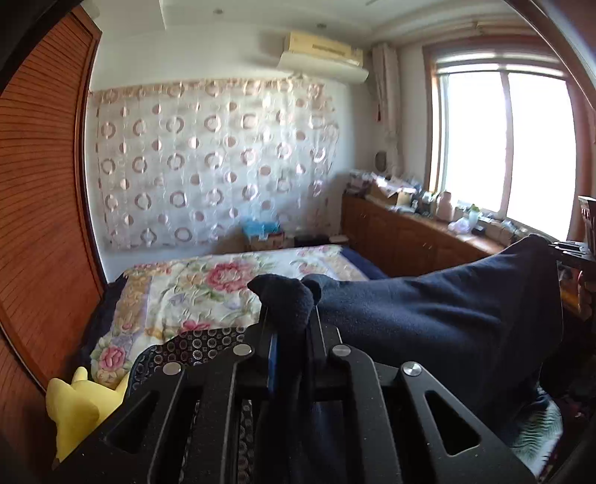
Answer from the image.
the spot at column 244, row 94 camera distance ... 1.55 m
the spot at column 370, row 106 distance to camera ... 1.95 m
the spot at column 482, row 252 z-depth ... 0.99 m
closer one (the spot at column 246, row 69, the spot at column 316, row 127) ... the spot at column 246, row 69
